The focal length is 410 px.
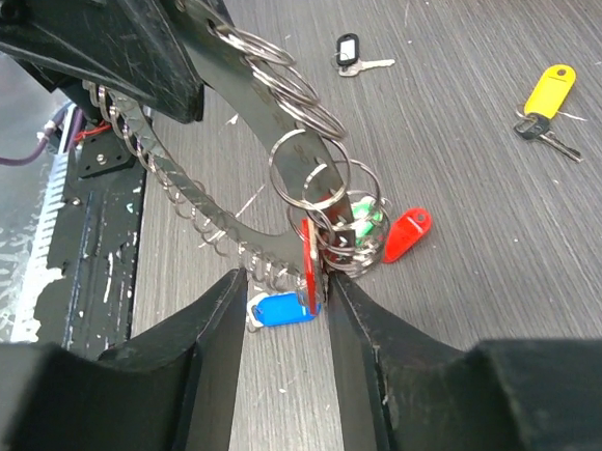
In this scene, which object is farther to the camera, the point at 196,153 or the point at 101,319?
the point at 196,153

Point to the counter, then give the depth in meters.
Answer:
[485, 215], 0.293 meters

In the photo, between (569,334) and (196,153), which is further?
(196,153)

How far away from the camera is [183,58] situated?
0.11 metres

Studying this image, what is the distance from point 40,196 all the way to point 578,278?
509mm

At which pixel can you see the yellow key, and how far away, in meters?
[547,87], 0.315 meters

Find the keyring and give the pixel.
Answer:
(260, 122)

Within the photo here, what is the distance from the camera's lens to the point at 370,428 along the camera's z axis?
0.07 meters

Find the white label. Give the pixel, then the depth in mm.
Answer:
(348, 50), 410 mm

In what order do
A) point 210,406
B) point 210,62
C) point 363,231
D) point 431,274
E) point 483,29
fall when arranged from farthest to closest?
point 483,29 → point 363,231 → point 431,274 → point 210,62 → point 210,406

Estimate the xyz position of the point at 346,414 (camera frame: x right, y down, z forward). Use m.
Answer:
(0.012, 0.049, 0.104)

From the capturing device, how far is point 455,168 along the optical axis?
0.32 m

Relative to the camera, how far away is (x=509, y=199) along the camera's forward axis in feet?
0.96

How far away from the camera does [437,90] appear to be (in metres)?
0.36

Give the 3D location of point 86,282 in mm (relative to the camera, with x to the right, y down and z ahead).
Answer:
(-199, 53, 372)

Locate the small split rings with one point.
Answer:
(308, 167)

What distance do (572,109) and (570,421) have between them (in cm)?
35.2

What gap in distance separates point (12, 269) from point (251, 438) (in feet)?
1.02

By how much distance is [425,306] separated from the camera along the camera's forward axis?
0.28 metres

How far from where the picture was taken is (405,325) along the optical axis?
0.307ft

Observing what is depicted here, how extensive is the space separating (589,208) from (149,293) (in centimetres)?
33.8

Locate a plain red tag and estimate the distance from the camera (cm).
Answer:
[407, 232], 29.4 cm

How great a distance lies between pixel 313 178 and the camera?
0.11 m
